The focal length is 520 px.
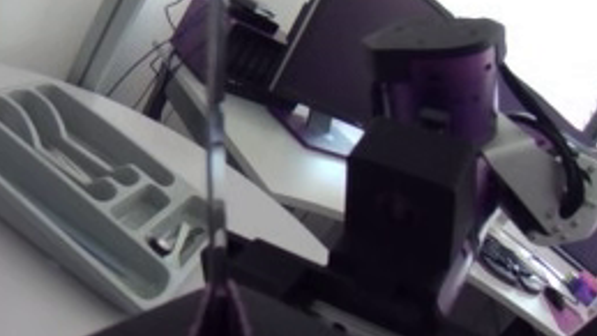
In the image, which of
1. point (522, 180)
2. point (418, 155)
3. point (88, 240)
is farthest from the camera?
point (88, 240)

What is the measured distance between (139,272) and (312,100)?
889mm

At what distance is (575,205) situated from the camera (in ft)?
0.82

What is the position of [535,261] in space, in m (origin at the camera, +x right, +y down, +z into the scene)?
(0.950, 0.357, 1.901)

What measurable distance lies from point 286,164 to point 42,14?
2.200 feet

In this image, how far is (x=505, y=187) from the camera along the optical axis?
9.62 inches

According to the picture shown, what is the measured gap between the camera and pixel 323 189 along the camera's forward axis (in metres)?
1.23

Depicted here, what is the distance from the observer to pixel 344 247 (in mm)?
208

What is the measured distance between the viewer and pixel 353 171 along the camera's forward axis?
190mm

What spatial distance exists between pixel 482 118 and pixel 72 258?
416 mm

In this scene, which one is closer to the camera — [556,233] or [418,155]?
[418,155]

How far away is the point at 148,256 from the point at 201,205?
0.19 m

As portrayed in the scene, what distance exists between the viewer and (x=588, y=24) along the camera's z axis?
2.18 meters

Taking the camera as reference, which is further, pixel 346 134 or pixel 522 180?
pixel 346 134

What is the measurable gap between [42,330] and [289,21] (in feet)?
6.34

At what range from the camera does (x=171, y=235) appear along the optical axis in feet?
2.19

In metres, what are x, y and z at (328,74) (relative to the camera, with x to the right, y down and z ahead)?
(0.081, -0.243, 1.354)

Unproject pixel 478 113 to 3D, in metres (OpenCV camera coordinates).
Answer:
(0.080, -0.024, 0.221)

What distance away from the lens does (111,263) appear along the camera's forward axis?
556mm

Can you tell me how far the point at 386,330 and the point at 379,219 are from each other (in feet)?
0.14

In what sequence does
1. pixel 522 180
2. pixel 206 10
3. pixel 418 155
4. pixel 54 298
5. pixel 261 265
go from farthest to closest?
pixel 206 10 → pixel 54 298 → pixel 522 180 → pixel 261 265 → pixel 418 155

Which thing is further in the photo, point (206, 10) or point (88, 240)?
point (206, 10)

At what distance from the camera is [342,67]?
1.36 metres
